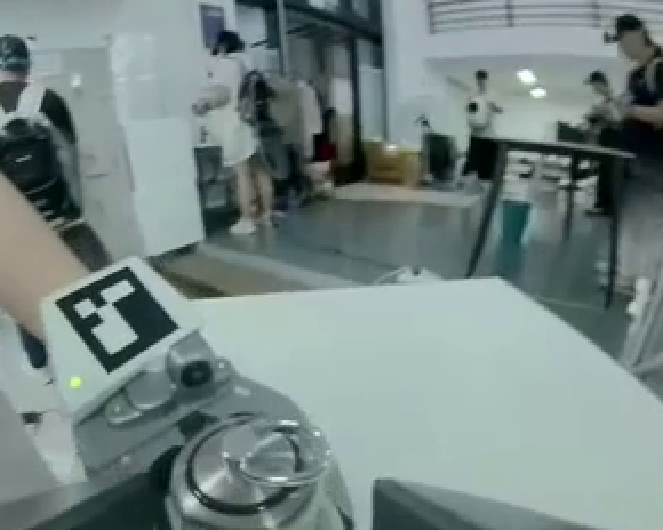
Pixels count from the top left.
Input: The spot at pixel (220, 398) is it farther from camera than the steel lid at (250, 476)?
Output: Yes
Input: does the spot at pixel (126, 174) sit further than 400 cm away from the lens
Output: No
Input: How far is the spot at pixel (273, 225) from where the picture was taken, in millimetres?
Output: The distance between the lens and the spot at pixel (273, 225) is 3064 mm.
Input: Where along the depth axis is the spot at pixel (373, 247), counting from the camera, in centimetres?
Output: Along the camera's viewing axis, the spot at pixel (373, 247) is 236.5 cm out.
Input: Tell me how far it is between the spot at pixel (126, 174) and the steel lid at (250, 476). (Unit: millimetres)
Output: The distance of the spot at pixel (126, 174) from the steel lid at (250, 476) is about 2681 mm.
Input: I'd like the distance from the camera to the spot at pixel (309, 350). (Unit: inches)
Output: The spot at pixel (309, 350) lies at roughly 15.9 in from the camera.
